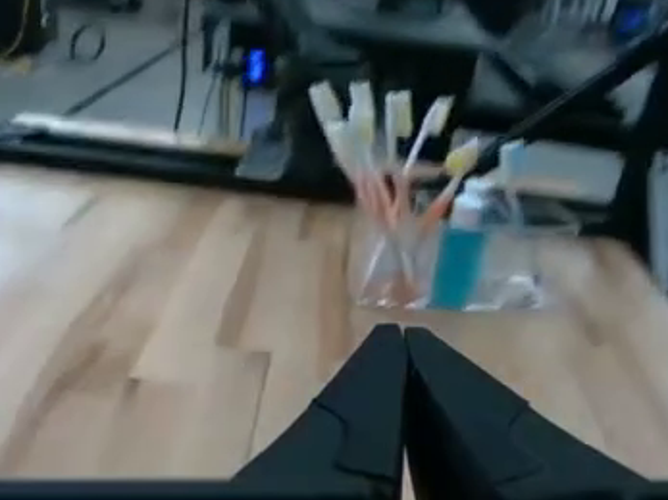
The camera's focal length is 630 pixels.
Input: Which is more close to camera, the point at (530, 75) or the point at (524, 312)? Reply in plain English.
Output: The point at (524, 312) is closest.
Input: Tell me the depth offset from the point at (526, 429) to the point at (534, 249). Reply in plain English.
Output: by 578mm
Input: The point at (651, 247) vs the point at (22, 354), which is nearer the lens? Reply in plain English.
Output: The point at (22, 354), I think.
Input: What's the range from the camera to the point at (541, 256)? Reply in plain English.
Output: Its depth is about 632mm.
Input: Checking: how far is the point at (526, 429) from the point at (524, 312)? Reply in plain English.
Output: Around 490mm.
